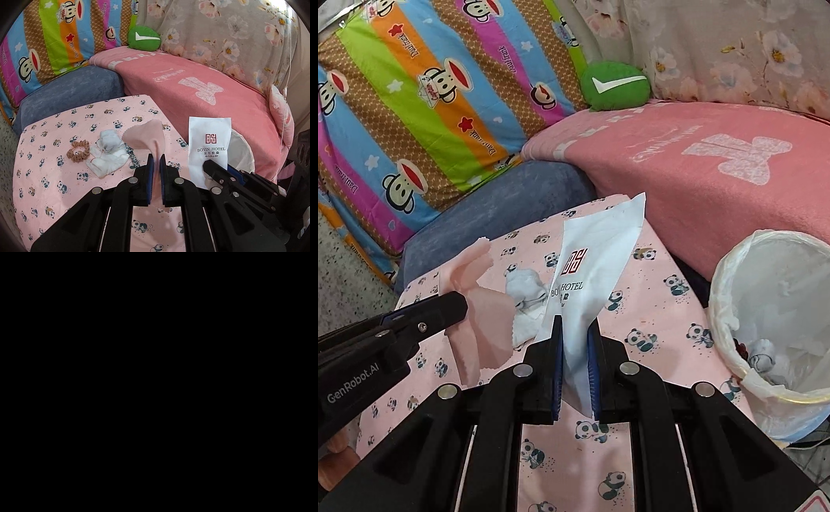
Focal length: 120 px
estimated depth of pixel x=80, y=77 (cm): 62.4
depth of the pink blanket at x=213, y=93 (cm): 55.1
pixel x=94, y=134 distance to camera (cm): 33.5
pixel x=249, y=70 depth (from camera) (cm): 67.8
